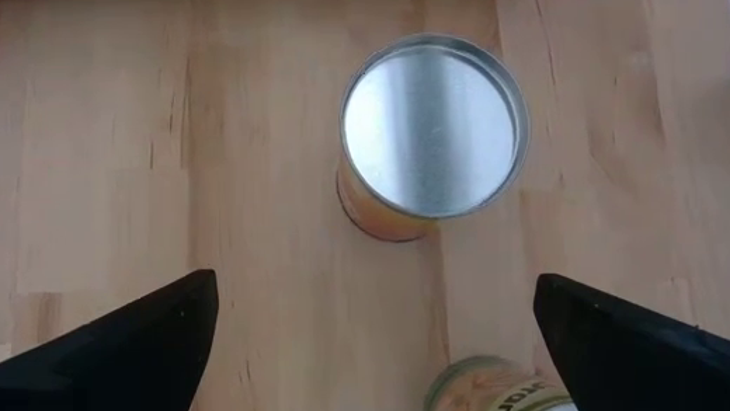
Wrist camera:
Query: Please report the distance between the lens and the point at <336, 340>. (Unit: millimetres)
Result: About 241 millimeters
Query: What is the direct line distance between the point at <162, 87> and the point at <581, 128>, in millimetres?
Result: About 245 millimeters
Query: Find the depth of the point at <419, 375>. (Unit: millimetres)
Result: About 241 millimeters
Query: Less than 400 millimeters between the lens and the point at <664, 160>?
Result: Yes
Query: Compute the depth of the point at <111, 136> in camera coordinates. (Unit: millimetres)
Result: About 250 millimeters
Query: Depth reading at the point at <473, 239>, in millimetres?
Result: About 256 millimeters
Query: Depth to the point at <162, 87>, please. (Unit: millimetres)
Result: About 258 millimeters
